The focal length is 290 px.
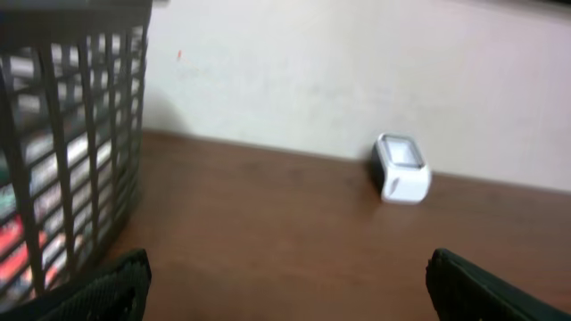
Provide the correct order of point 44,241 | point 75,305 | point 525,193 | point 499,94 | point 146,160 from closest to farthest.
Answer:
point 75,305, point 44,241, point 146,160, point 499,94, point 525,193

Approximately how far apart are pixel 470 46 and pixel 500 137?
231 mm

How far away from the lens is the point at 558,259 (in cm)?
47.6

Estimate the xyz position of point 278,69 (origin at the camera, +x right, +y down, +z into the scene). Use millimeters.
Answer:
(-17, -182, 579)

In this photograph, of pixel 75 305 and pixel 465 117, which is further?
pixel 465 117

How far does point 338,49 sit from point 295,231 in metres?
0.359

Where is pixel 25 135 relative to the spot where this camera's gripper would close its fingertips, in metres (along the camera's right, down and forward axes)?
(-0.151, -0.048, 0.071)

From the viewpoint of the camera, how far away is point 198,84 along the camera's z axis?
0.593 m

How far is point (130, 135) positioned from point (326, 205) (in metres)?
0.316

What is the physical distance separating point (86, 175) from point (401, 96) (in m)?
0.566

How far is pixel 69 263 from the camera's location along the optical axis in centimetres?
25.3

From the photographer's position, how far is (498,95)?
0.605m

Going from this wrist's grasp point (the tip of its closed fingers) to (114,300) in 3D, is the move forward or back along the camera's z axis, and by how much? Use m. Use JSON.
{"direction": "back", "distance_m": 0.018}

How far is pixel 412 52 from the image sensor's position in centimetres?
56.5

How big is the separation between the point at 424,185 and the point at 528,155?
0.351 m

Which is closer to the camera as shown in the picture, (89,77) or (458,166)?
(89,77)

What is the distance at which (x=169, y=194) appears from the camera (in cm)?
45.1

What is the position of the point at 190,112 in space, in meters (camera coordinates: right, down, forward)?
(-0.208, -0.103, 0.621)

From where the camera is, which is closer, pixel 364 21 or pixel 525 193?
pixel 364 21

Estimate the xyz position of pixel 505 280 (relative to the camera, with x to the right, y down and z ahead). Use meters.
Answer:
(0.313, 0.171, 0.411)

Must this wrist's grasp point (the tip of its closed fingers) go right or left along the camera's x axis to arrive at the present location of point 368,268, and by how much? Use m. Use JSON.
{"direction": "right", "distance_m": 0.110}

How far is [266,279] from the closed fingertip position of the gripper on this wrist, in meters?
0.273

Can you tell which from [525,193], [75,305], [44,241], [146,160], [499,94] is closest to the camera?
[75,305]

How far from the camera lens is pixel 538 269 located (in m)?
0.443

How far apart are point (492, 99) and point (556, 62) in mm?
128

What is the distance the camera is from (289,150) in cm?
65.8

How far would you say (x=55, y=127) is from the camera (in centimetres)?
19.1
